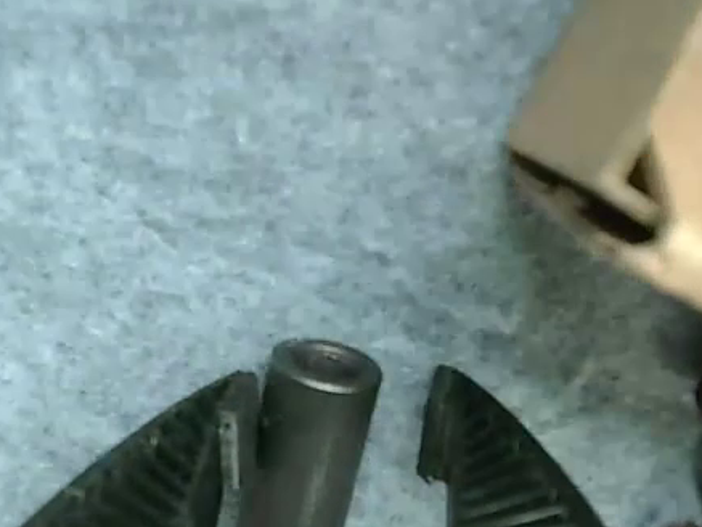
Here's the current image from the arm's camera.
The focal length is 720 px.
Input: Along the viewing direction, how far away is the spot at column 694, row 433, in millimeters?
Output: About 124 mm
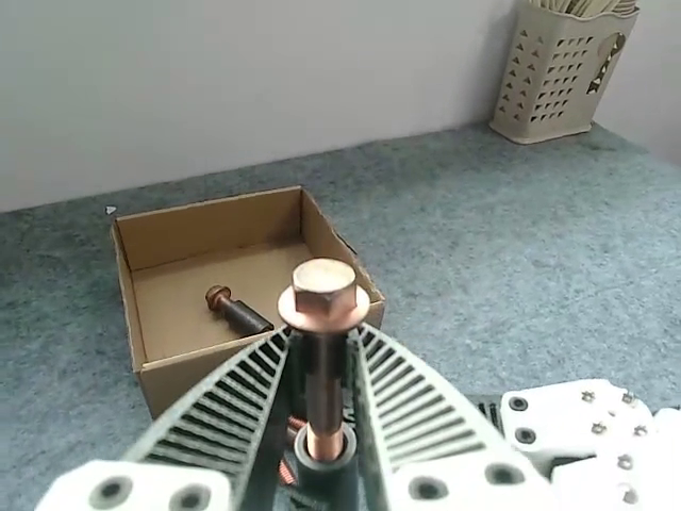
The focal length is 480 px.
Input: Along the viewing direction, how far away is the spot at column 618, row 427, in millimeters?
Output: About 122 mm
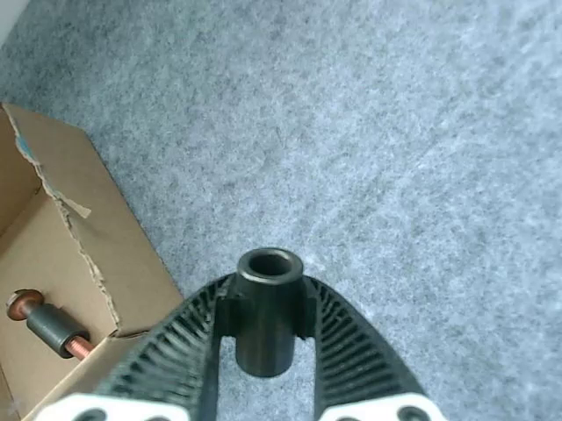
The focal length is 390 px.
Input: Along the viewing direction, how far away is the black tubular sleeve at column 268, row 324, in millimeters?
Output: About 110 mm
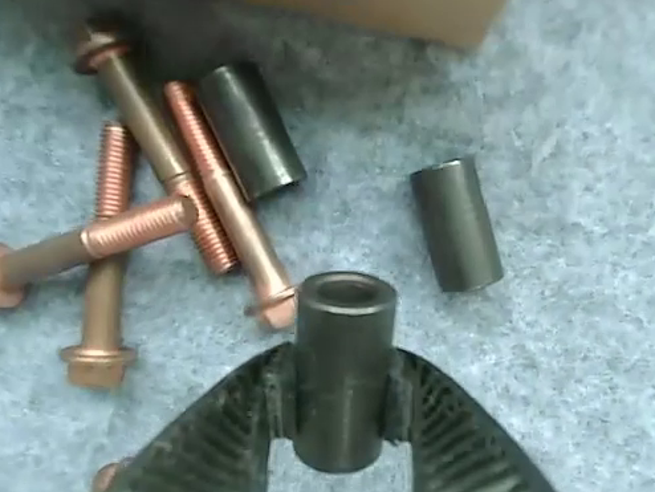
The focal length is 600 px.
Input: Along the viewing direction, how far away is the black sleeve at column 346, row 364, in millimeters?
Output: About 107 mm
